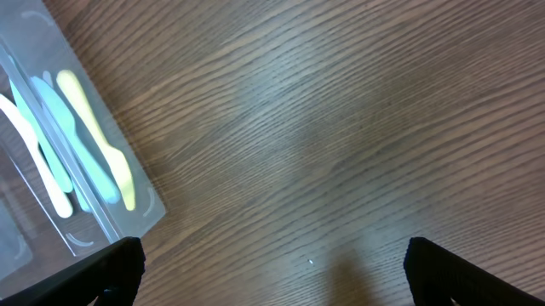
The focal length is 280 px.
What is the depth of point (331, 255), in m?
0.308
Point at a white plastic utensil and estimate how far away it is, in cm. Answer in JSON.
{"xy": [60, 200], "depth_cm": 34.5}
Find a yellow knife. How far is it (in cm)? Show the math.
Location: (66, 80)
Edges: (63, 70), (135, 199)
Size in pixels = sqrt((135 - 63)^2 + (199 - 70)^2) = 148 px
Actual size: about 16.5 cm
Depth = focal length * actual size / size in pixels = 280 * 16.5 / 148 = 31.2 cm
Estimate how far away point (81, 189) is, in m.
0.335
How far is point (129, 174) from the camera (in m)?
0.327
